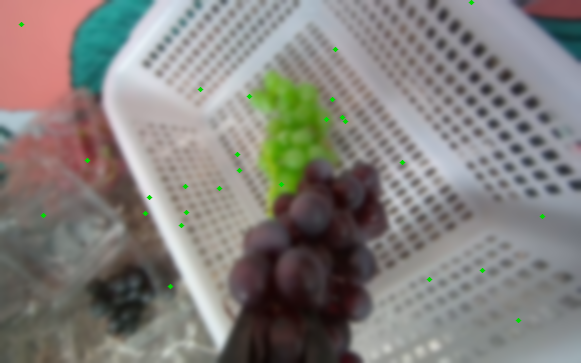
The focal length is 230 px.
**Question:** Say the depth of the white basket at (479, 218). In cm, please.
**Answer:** 22.2 centimetres

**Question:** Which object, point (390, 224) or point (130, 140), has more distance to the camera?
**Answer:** point (390, 224)

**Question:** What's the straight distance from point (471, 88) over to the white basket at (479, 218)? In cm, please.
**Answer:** 11.2 centimetres

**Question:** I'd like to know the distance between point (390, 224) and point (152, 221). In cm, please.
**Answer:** 31.5 centimetres

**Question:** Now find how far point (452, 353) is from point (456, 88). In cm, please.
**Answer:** 18.2 centimetres

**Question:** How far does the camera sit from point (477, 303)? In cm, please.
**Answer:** 17.9 centimetres

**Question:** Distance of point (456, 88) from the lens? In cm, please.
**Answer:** 19.0 centimetres

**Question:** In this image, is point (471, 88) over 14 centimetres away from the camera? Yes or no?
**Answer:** yes

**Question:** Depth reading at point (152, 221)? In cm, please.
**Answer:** 32.1 centimetres

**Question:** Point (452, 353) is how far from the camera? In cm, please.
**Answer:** 16.6 centimetres

